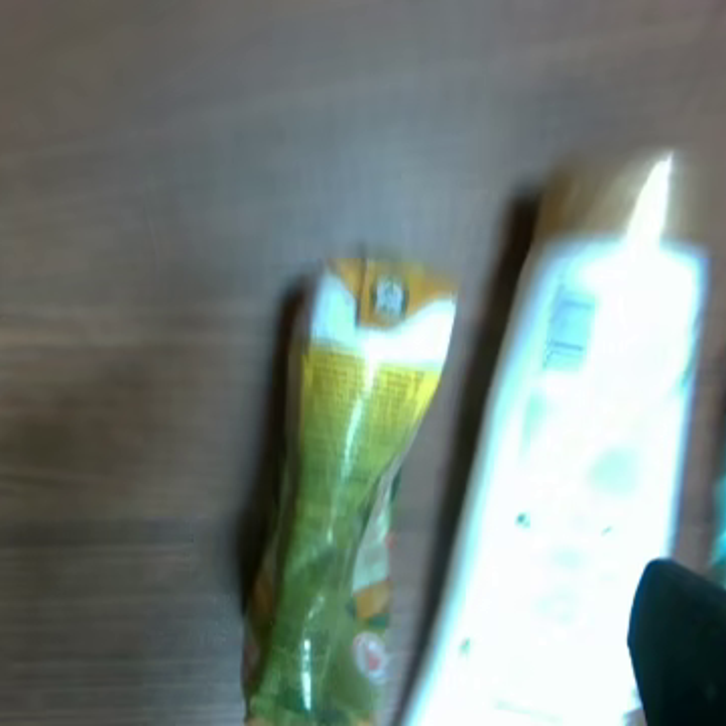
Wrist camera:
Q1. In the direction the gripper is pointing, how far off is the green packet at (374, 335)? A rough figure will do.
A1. 3 in

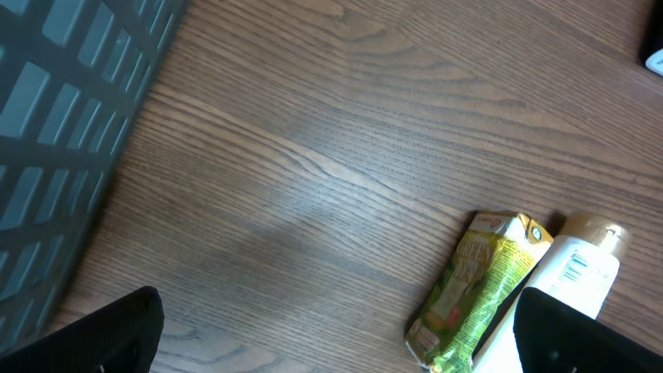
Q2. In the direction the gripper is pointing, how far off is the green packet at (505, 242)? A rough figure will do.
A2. 5 in

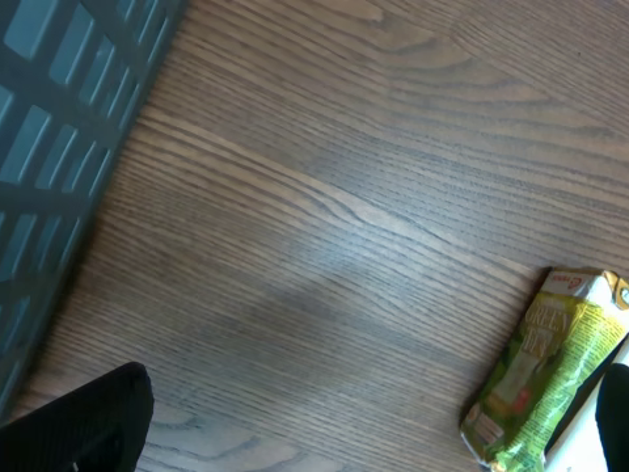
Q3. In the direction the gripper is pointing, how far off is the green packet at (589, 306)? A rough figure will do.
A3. 5 in

